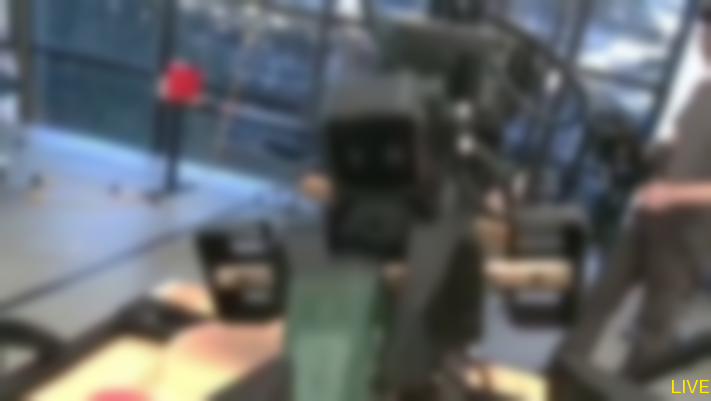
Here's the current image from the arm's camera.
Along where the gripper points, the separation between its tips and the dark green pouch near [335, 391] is 50 mm.
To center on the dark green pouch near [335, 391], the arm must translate left.
